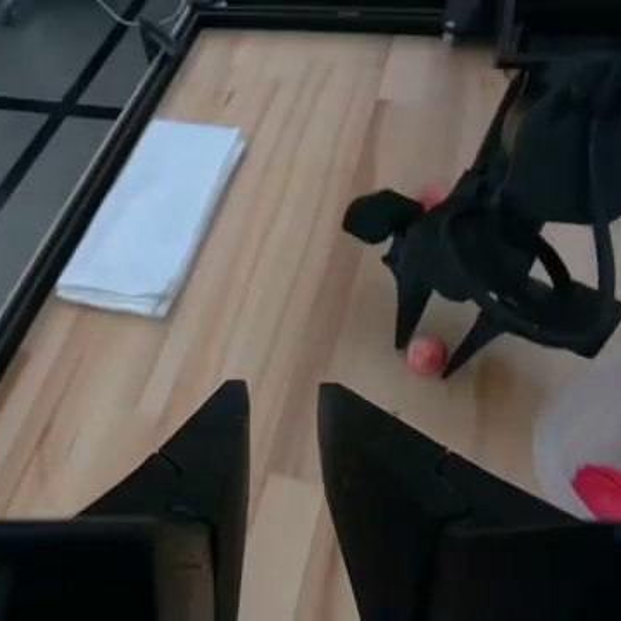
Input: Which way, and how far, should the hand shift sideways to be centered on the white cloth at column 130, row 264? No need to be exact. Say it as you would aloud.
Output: left: four inches
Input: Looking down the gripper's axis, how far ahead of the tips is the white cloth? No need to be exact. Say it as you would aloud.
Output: sixteen inches
